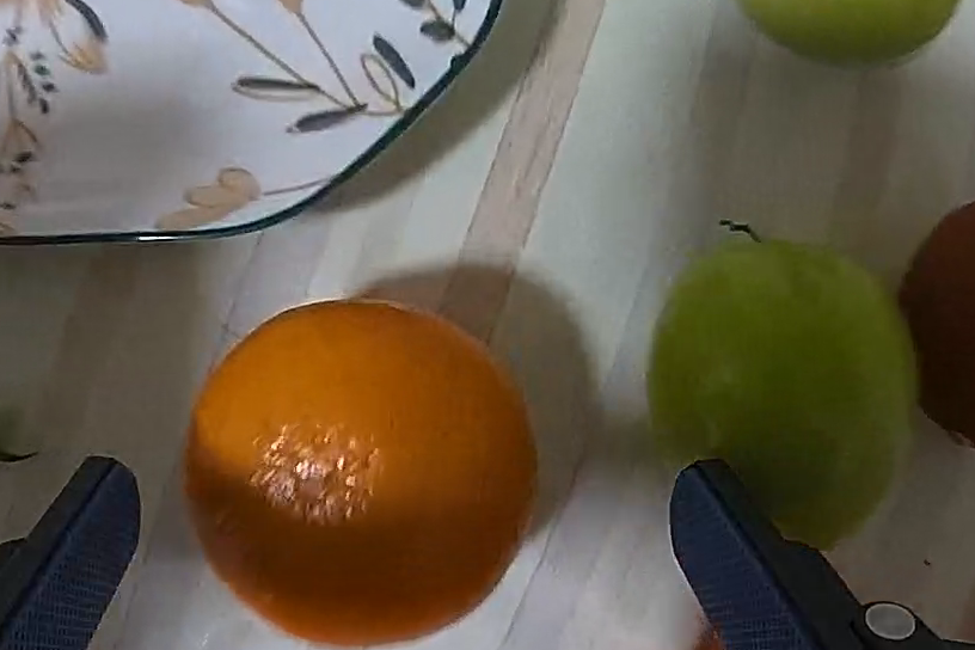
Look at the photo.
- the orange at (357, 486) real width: 6.0 centimetres
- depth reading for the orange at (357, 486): 11.1 centimetres
